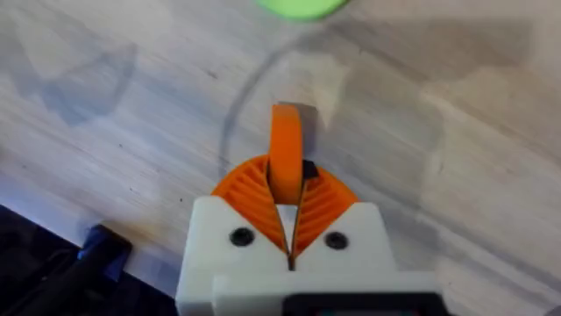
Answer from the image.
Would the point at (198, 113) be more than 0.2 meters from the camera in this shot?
Yes

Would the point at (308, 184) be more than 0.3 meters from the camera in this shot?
No

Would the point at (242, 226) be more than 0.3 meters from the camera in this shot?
No

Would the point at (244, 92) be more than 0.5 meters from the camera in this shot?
No

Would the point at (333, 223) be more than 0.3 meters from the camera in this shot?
No

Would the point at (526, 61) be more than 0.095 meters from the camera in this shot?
Yes

